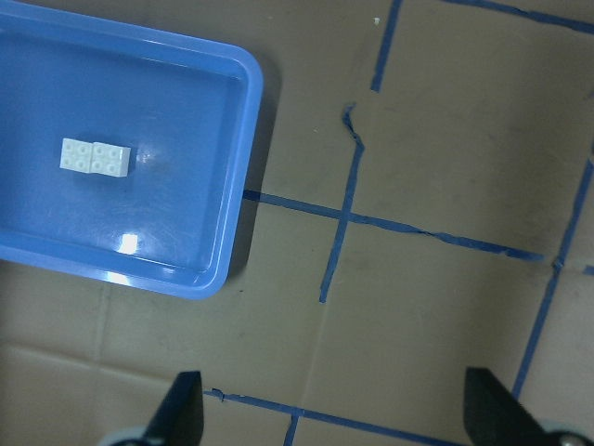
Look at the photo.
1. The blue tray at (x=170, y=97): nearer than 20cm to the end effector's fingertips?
no
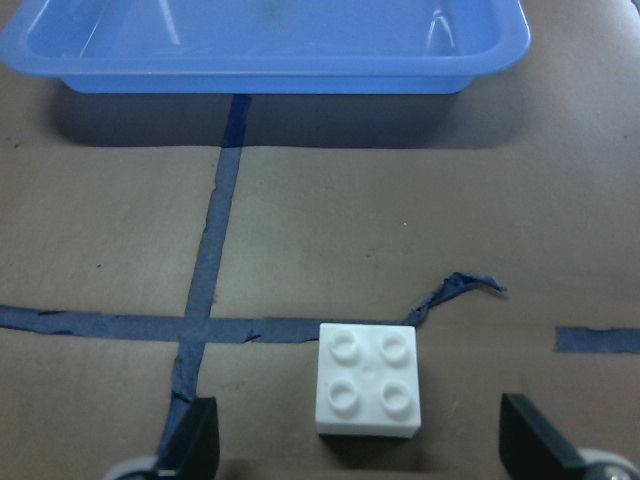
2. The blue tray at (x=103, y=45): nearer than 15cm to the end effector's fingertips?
no
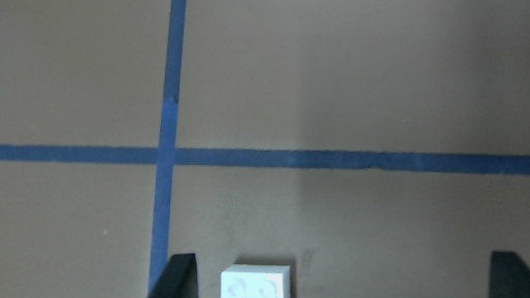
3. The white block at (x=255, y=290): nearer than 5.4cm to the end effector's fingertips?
no
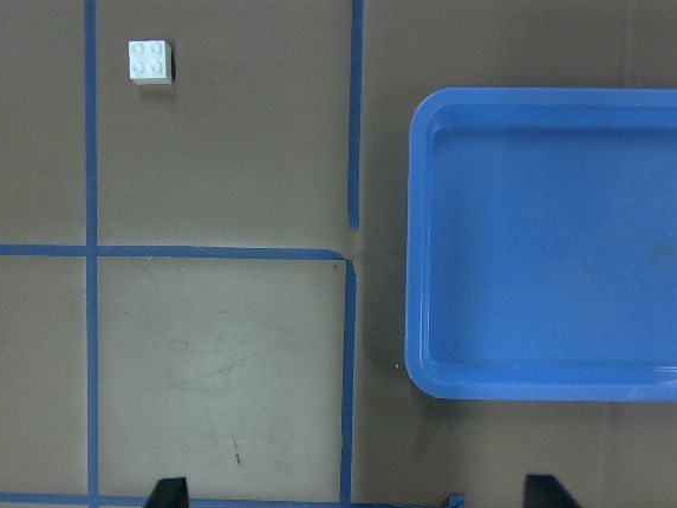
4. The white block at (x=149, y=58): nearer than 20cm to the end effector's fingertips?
no
